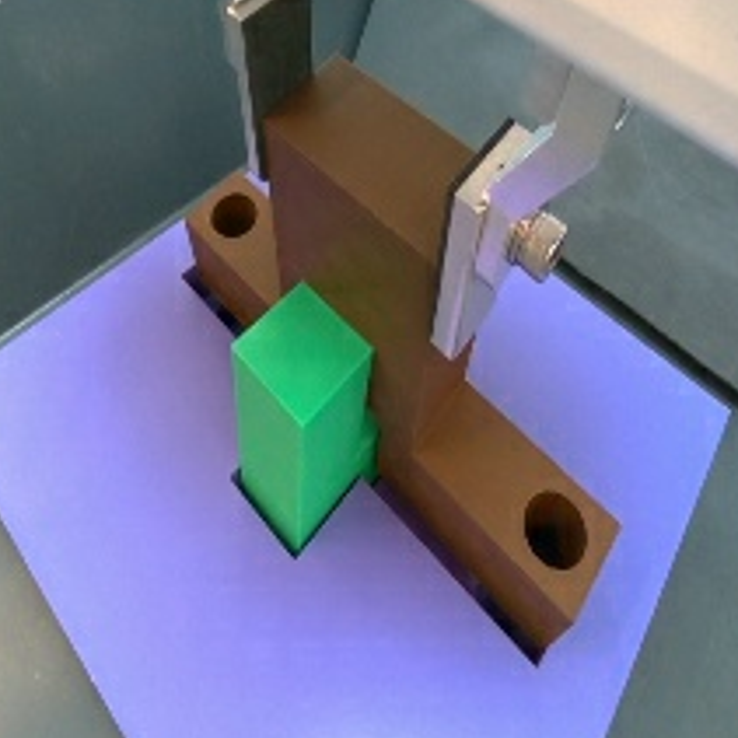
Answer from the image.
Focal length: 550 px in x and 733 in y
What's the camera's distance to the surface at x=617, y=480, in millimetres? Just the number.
219
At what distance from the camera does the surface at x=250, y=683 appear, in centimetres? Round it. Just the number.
17
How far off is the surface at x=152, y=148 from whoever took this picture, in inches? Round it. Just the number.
12
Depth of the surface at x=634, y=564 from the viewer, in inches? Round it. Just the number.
8
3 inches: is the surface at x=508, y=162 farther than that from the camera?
yes
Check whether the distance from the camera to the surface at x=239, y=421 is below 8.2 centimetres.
no
